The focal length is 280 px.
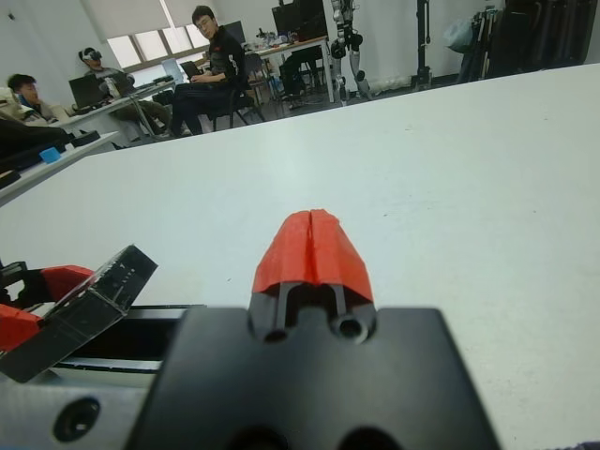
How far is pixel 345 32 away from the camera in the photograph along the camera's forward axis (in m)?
2.595

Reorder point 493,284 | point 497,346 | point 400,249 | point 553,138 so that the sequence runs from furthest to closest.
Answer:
point 553,138 > point 400,249 > point 493,284 > point 497,346

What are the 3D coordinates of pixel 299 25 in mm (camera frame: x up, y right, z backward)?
(2230, -98, -2857)

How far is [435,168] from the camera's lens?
31.0cm

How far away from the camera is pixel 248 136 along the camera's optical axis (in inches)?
23.91

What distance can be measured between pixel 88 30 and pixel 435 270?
438.5 centimetres

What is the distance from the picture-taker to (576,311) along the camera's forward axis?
15.0 cm

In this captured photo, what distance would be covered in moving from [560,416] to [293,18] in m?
3.611

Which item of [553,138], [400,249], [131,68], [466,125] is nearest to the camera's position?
[400,249]

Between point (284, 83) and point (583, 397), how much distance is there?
12.601 feet

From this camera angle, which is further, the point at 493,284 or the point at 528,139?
the point at 528,139

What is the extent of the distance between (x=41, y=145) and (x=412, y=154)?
4.685 ft

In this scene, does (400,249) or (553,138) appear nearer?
(400,249)

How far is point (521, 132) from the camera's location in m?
0.329

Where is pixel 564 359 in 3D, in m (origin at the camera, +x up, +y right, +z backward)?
(-0.057, 0.124, -0.133)

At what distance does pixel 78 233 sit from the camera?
39.7 cm

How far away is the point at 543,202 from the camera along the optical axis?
225 millimetres

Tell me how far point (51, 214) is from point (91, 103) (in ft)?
9.680

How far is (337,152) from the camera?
41.5 cm

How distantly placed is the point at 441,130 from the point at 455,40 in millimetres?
2788

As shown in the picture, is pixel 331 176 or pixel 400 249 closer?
pixel 400 249

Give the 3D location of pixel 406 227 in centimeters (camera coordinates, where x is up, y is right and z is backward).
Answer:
(1.3, 8.3, -24.0)

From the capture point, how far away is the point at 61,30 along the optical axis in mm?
2722
